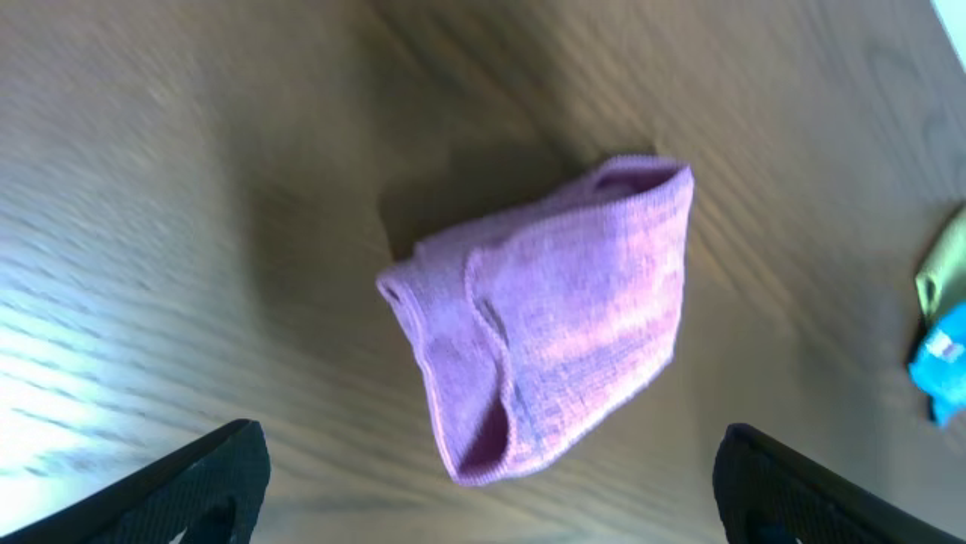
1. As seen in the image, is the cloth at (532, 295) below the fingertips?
No.
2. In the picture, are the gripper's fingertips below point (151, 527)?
No.
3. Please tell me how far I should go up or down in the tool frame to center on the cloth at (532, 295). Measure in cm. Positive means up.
-2.3
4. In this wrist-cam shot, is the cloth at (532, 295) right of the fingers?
Yes.
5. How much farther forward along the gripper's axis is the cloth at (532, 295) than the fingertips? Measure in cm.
10.3
